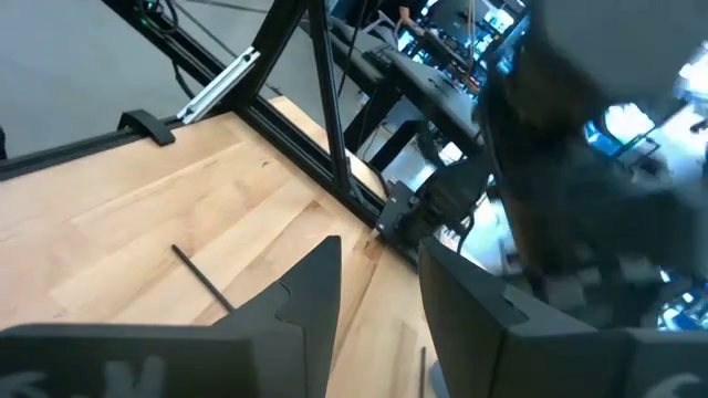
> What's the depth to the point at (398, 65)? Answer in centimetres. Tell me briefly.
Relative to the camera, the point at (398, 65) sits at a depth of 103.4cm.
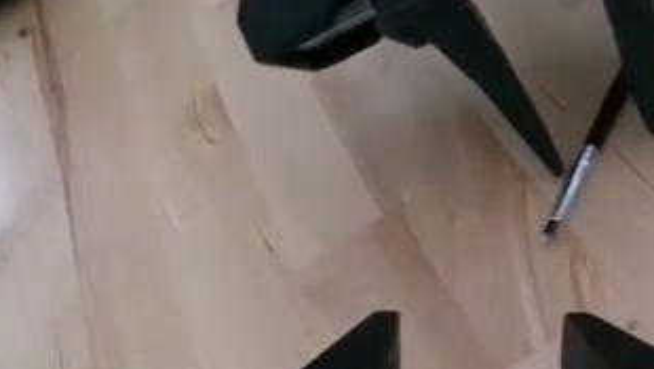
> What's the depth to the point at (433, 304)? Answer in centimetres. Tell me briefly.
Relative to the camera, the point at (433, 304) sits at a depth of 22.8cm.
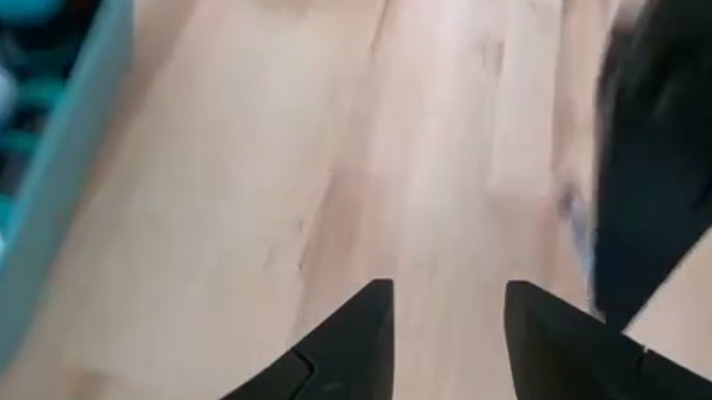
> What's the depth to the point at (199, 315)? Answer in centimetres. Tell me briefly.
Relative to the camera, the point at (199, 315) sits at a depth of 27.1cm.
